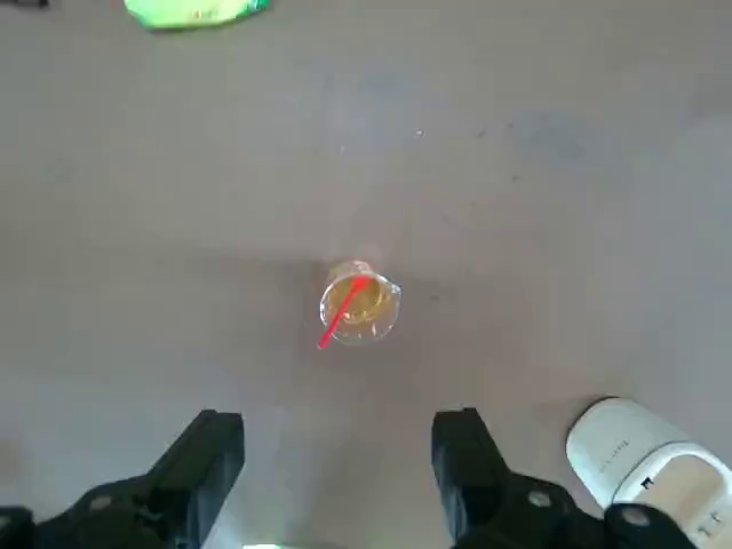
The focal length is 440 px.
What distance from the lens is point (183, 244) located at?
50.9 cm

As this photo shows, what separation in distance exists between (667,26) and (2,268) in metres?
0.804

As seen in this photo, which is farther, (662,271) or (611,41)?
(662,271)

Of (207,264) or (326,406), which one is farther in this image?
(326,406)

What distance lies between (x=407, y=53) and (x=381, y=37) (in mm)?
33

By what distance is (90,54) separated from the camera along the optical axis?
0.458 meters

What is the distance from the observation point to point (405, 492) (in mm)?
612

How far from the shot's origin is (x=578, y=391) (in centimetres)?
59.7

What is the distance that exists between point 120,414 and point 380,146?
45.8 centimetres

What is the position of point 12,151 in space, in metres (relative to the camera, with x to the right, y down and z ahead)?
(-0.385, -0.138, 0.472)

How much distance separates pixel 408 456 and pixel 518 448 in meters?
0.154

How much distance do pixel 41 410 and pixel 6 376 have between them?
0.056m

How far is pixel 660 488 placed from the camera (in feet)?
1.594

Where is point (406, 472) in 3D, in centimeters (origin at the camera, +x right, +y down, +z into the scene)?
(5.1, 26.6, 60.5)

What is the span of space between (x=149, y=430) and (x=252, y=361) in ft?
0.531

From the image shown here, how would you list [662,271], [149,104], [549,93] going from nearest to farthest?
1. [149,104]
2. [549,93]
3. [662,271]

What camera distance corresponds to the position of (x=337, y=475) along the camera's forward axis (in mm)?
597

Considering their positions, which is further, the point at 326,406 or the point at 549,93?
the point at 326,406

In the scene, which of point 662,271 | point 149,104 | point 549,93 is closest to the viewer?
point 149,104

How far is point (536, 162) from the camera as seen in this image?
0.521 metres

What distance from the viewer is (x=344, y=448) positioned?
1.928 ft

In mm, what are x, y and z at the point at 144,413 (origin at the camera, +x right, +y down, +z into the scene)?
(-283, 169, 552)

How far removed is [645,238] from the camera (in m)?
0.555
